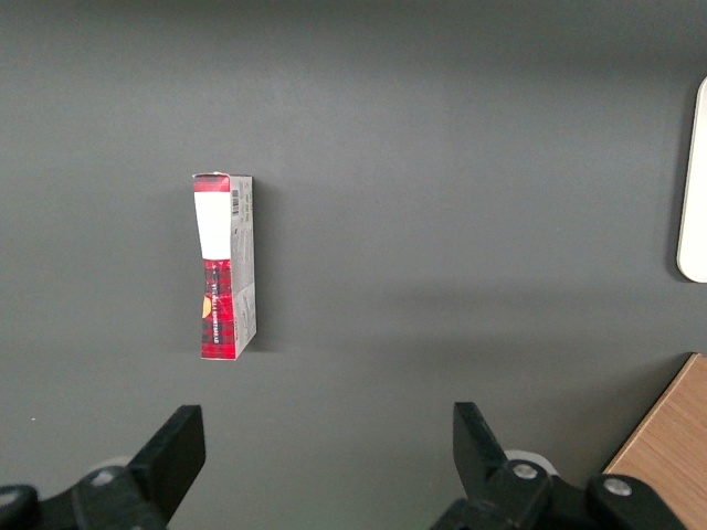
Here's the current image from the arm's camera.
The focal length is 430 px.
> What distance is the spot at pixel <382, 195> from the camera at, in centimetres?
53.1 centimetres
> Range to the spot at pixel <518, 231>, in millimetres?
540 millimetres
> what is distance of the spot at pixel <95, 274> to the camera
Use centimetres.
54.9 centimetres
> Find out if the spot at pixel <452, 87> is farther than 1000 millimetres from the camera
no
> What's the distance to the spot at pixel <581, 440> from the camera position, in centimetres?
60.0 centimetres
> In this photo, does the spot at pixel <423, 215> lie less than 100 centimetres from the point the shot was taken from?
yes
